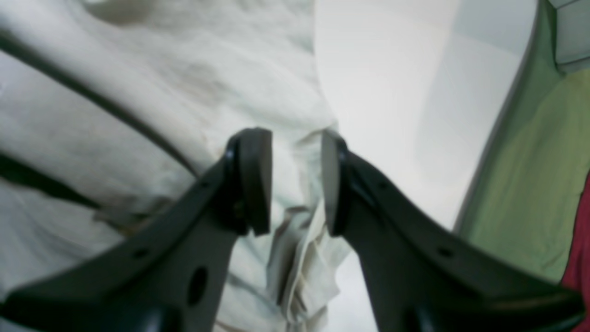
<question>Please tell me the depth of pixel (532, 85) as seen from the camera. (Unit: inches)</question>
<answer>Around 12 inches</answer>
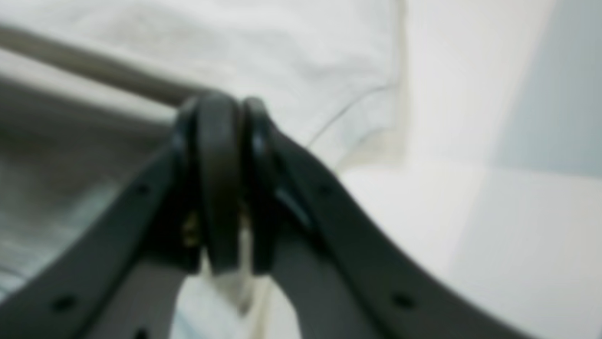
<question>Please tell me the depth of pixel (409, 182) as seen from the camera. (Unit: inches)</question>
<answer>Around 9 inches</answer>
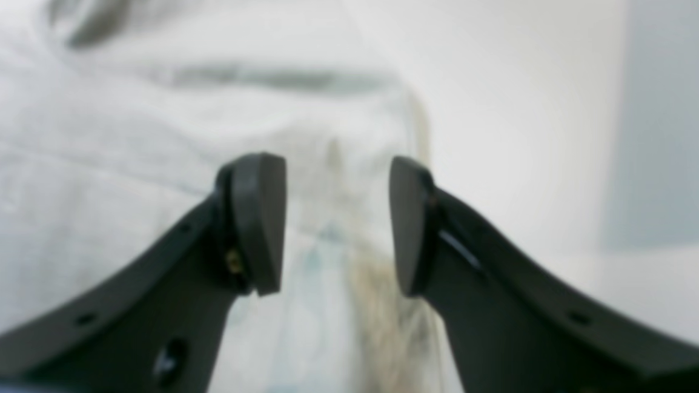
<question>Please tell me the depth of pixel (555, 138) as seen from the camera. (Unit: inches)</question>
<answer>Around 7 inches</answer>
